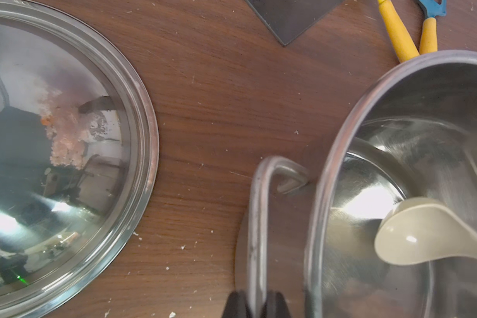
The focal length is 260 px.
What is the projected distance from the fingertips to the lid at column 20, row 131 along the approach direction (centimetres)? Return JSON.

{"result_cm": 14.3}

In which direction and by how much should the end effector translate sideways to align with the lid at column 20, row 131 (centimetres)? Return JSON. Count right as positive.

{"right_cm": -20.3}

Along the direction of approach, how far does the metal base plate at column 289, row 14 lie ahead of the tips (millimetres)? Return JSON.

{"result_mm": 346}

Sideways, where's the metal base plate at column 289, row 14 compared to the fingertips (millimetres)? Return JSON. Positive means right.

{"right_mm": 50}

